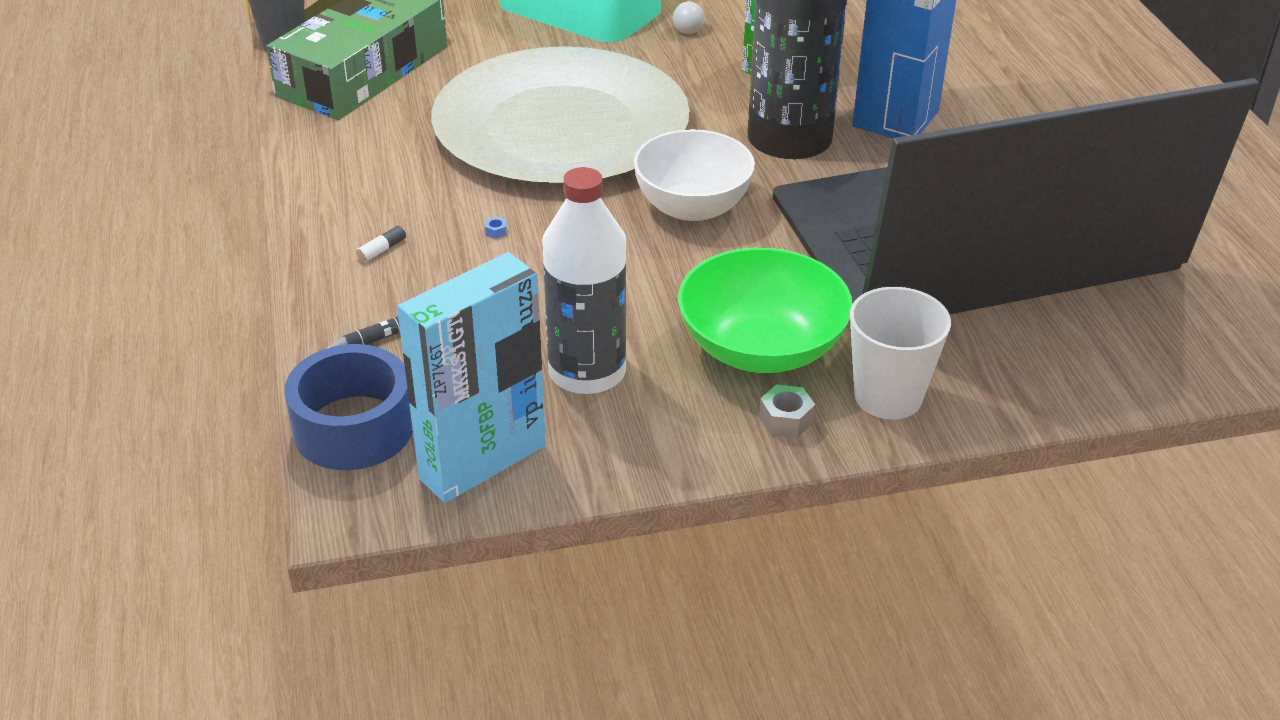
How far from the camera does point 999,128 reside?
1.181 m

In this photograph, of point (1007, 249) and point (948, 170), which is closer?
point (948, 170)

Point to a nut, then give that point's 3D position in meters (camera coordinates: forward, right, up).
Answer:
[495,227], at (1.410, -0.136, 0.125)

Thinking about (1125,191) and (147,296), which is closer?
(1125,191)

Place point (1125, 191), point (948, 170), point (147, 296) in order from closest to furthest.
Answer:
1. point (948, 170)
2. point (1125, 191)
3. point (147, 296)

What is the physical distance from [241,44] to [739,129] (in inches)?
80.17

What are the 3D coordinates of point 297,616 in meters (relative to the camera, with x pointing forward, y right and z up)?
(2.077, -0.474, -0.355)

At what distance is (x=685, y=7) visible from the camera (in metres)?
1.692

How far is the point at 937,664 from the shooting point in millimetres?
2021

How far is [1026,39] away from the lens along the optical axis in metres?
1.711

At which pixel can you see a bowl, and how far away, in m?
(693, 173), 1.478 m

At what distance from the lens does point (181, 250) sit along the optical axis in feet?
8.914

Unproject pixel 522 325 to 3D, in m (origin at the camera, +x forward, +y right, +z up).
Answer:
(1.106, -0.087, 0.025)

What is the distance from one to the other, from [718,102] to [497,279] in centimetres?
59.5

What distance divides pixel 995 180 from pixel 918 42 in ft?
0.979

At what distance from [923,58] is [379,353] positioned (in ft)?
2.062

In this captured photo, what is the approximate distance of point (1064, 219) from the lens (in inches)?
50.49

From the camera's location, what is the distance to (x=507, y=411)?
1.146 metres

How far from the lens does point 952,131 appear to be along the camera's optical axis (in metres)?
1.173
